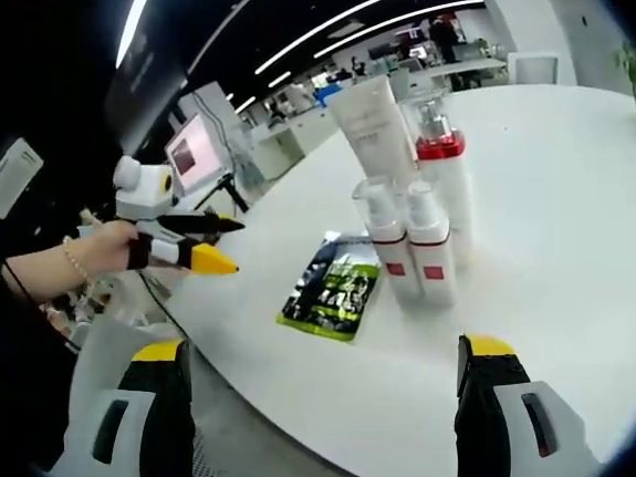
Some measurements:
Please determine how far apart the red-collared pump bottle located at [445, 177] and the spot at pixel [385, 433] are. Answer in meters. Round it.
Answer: Somewhere around 0.20 m.
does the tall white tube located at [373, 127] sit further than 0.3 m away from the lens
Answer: No
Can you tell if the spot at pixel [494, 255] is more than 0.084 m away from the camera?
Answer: Yes
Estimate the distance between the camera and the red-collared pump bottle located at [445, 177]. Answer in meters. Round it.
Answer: Roughly 0.15 m from the viewpoint.
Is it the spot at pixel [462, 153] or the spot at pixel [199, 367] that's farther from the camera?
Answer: The spot at pixel [199, 367] is the more distant one.
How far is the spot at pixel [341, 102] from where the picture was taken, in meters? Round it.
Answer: The spot at pixel [341, 102] sits about 0.17 m away.
